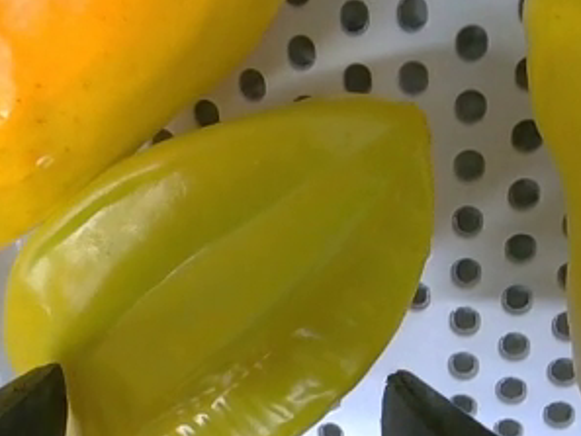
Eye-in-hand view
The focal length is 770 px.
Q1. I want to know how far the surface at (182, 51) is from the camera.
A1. 5 inches

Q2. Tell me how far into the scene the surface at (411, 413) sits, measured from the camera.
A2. 5 inches

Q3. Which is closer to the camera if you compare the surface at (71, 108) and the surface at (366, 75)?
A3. the surface at (71, 108)

